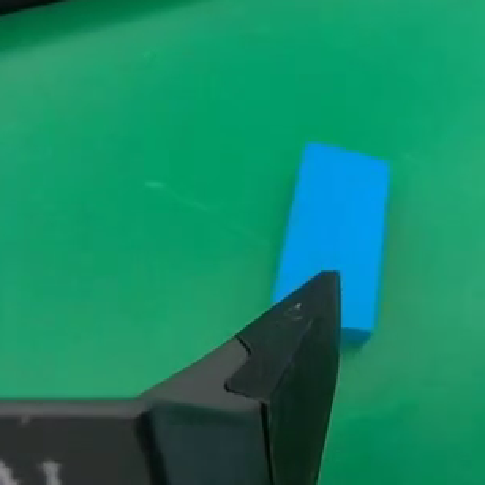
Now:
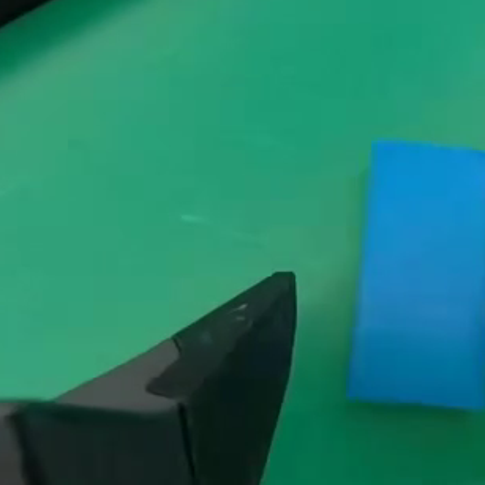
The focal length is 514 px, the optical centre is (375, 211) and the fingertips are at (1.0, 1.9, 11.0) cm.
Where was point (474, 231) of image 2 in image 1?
[376, 214]
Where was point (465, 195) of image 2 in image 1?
[371, 189]
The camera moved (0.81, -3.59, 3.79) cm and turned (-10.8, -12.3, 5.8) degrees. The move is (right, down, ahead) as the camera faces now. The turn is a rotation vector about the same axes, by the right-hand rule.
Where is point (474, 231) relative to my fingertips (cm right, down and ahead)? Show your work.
In image 1: (376, 214)
Lens distortion: small
Corrected for the turn = (376, 214) rotated by (10.8, 12.3, -5.8) degrees = (484, 109)
Shift in y = 109 - 231 = -122 px
Pixels from centre = 109 - 211 = -102 px
Depth = (focal length × move down - pixels from centre × move ahead) / shift = (514 × (-3.59) - (-102) × 3.79) / (-122) = (-1845.26 - (-386.58)) / (-122) = -1458.68 / (-122) = 12.0 cm
Right of the camera = (x - centre x) × depth / focal length = (474 - 375) × 12.0 / 514 = 2.3 cm
Down from the camera = (y - centre y) × depth / focal length = (231 - 211) × 12.0 / 514 = 0.5 cm
Offset = (right, down, depth) - fingertips = (2.3, 0.5, 12.0) - (1.0, 1.9, 11.0) = (1.3, -1.4, 1.0) cm
Between the fingers? maybe
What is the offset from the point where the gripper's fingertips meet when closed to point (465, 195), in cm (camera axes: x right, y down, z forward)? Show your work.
In image 1: (371, 189)
Lens distortion: small
Corrected for the turn = (371, 189) rotated by (10.8, 12.3, -5.8) degrees = (477, 83)
Shift in y = 83 - 195 = -112 px
Pixels from centre = 83 - 211 = -128 px
Depth = (focal length × move down - pixels from centre × move ahead) / shift = (514 × (-3.59) - (-128) × 3.79) / (-112) = (-1845.26 - (-485.12)) / (-112) = -1360.14 / (-112) = 12.1 cm
Right of the camera = (x - centre x) × depth / focal length = (465 - 375) × 12.1 / 514 = 2.1 cm
Down from the camera = (y - centre y) × depth / focal length = (195 - 211) × 12.1 / 514 = -0.4 cm
Offset = (right, down, depth) - fingertips = (2.1, -0.4, 12.1) - (1.0, 1.9, 11.0) = (1.1, -2.3, 1.1) cm
Between the fingers? no
